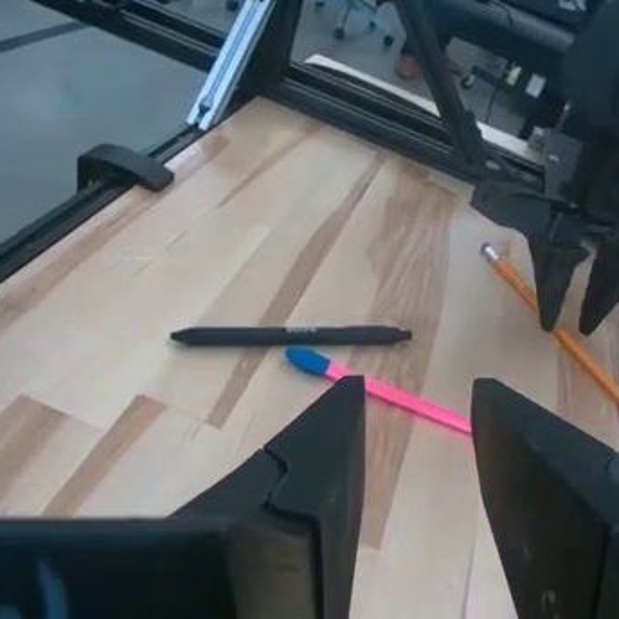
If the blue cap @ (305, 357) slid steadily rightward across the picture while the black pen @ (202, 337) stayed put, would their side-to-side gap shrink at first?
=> no
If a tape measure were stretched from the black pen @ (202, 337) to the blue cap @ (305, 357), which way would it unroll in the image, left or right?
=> right
